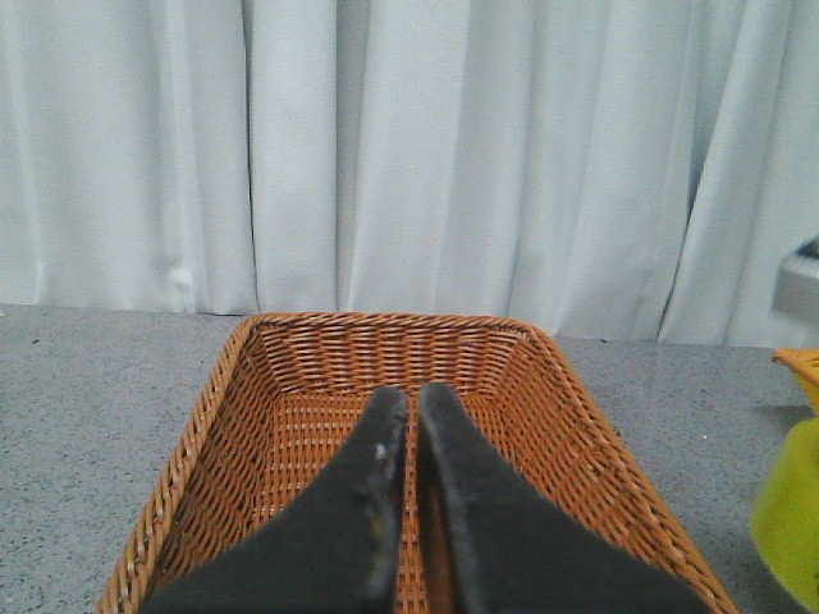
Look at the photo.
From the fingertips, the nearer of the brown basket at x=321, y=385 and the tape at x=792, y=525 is the tape.
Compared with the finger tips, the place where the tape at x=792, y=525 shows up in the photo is lower.
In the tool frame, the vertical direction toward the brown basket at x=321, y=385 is down.
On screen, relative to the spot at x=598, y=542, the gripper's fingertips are higher.
